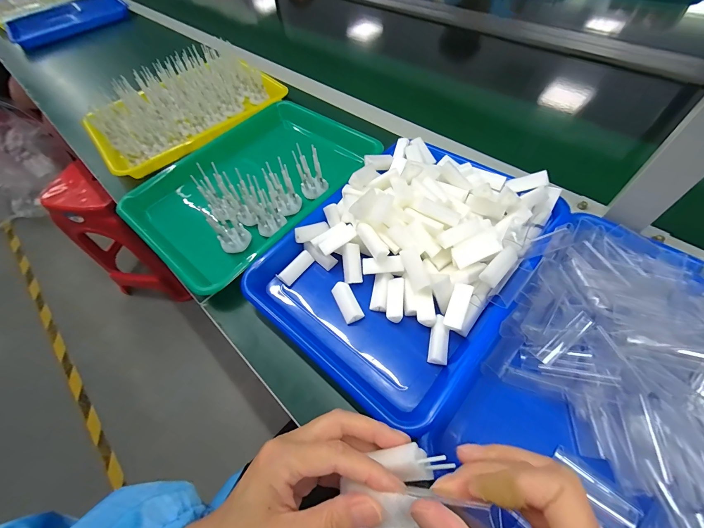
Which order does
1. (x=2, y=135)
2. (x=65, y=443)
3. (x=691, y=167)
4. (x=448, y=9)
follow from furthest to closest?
1. (x=448, y=9)
2. (x=2, y=135)
3. (x=65, y=443)
4. (x=691, y=167)

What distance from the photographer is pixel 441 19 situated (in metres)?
1.40

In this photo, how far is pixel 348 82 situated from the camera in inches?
67.54

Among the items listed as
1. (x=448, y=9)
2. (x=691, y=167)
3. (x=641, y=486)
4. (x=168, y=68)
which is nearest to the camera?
(x=641, y=486)

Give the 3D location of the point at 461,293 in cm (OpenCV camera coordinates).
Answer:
(10.9, 2.9, 29.8)

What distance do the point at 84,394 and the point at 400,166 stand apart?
123.1 cm

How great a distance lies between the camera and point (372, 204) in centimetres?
35.4

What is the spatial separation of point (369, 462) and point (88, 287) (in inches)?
58.03

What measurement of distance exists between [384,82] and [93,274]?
67.44 inches

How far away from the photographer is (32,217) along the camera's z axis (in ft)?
4.22

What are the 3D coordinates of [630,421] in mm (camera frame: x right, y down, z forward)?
(214, 121, 230)

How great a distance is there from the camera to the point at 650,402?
0.747ft

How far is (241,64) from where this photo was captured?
0.56 metres

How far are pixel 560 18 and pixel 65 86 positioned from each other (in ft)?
4.87

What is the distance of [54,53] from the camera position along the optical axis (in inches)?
30.47

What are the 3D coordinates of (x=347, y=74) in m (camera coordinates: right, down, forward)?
(-0.027, -1.094, 1.733)

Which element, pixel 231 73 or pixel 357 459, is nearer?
pixel 357 459

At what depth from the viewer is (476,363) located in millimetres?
271

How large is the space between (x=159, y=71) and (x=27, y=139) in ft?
3.60

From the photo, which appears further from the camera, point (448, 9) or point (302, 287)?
point (448, 9)

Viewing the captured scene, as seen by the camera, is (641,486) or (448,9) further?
(448,9)

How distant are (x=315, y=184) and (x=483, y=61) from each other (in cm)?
156.7

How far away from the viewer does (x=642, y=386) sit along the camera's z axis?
0.23 metres
